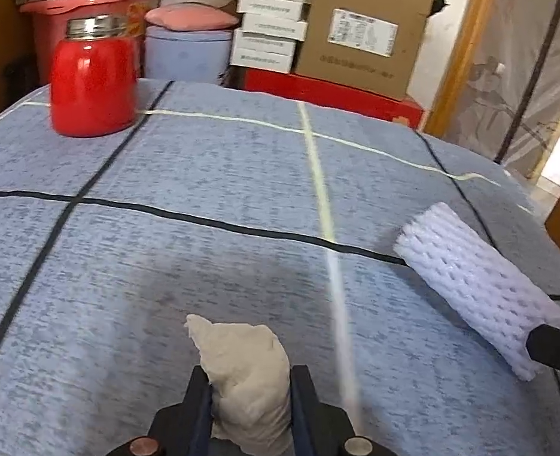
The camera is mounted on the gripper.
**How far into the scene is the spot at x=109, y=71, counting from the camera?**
roughly 25.8 cm

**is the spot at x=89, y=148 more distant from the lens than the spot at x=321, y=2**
no

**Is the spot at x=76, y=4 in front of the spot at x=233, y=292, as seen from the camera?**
no

